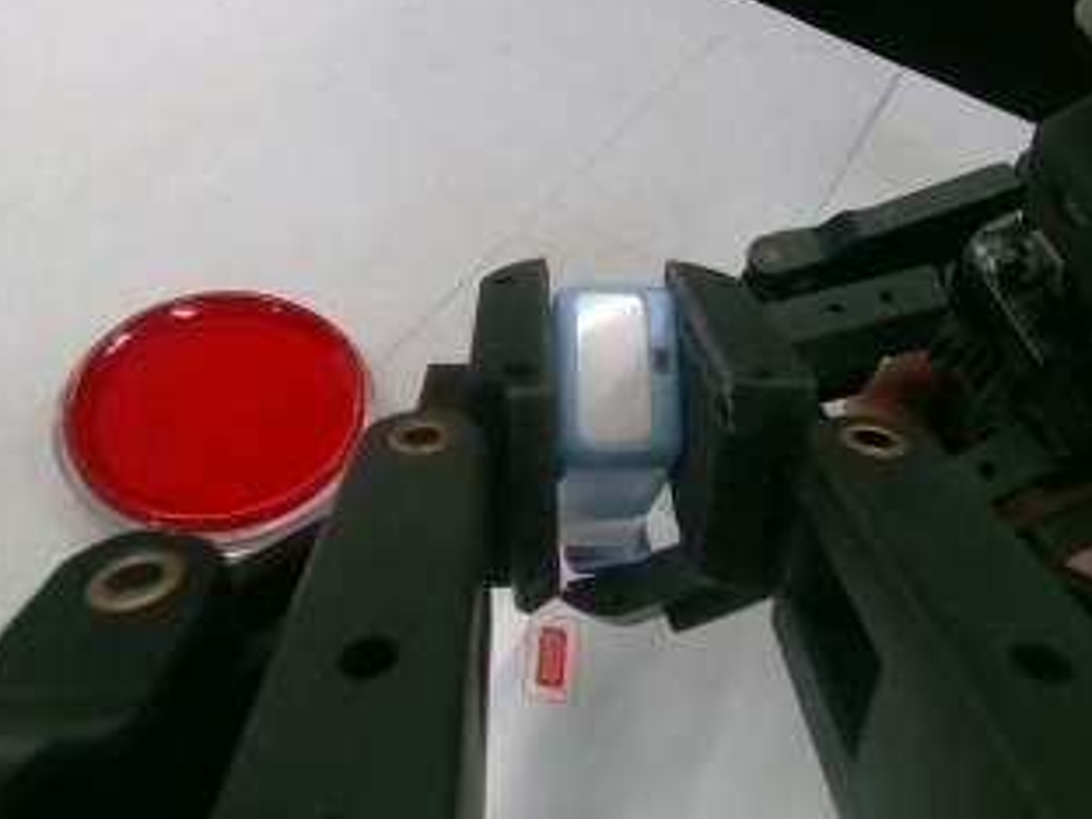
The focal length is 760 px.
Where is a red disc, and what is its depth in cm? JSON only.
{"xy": [215, 404], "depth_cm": 20.2}
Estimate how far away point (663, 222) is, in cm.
30.4
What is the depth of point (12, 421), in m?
0.201
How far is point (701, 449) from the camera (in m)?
0.092
